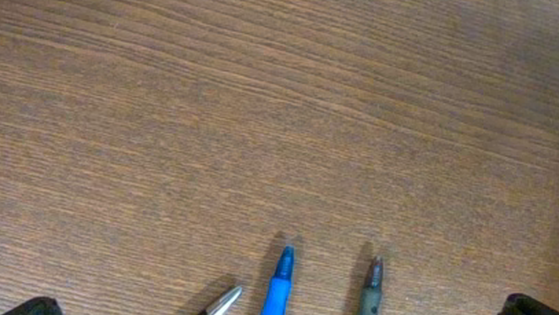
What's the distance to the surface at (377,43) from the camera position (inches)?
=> Around 9.9 inches.
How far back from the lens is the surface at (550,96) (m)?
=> Around 0.261 meters.
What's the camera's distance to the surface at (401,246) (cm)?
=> Around 24.1 centimeters.
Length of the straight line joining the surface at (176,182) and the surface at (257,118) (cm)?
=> Around 5.4 centimeters.
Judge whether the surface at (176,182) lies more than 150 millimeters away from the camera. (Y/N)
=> Y.
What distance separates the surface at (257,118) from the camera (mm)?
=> Around 239 millimeters.
